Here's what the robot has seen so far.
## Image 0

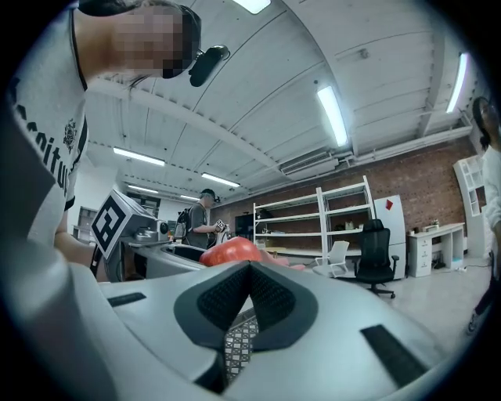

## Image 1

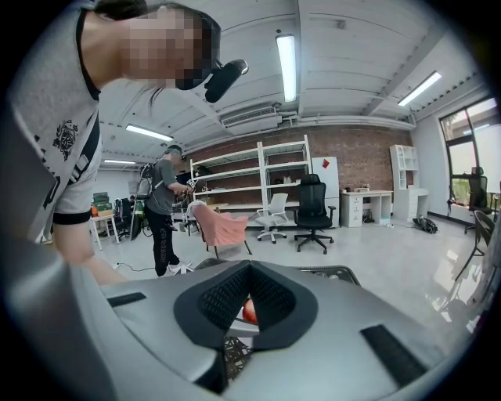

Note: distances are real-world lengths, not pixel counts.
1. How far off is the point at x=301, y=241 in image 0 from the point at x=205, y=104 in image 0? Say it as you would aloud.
three hundred twenty-nine centimetres
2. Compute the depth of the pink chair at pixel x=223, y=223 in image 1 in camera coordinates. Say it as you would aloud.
one hundred thirty centimetres
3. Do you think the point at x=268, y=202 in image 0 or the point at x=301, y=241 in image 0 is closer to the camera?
the point at x=301, y=241 in image 0
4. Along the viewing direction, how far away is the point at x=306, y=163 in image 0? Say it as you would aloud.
two hundred thirty-eight centimetres
